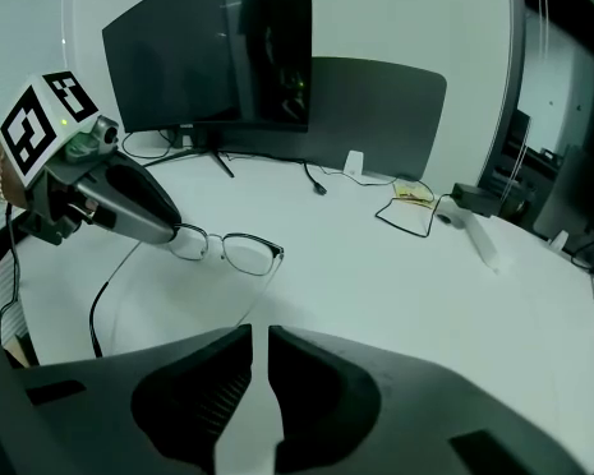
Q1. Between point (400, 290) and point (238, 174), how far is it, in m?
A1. 0.394 metres.

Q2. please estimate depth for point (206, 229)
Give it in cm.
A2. 26.4 centimetres.

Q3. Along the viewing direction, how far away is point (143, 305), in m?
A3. 0.156 metres.

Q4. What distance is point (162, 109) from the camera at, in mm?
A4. 383 millimetres.

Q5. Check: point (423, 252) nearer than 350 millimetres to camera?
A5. Yes.

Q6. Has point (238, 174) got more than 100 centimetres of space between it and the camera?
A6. No.

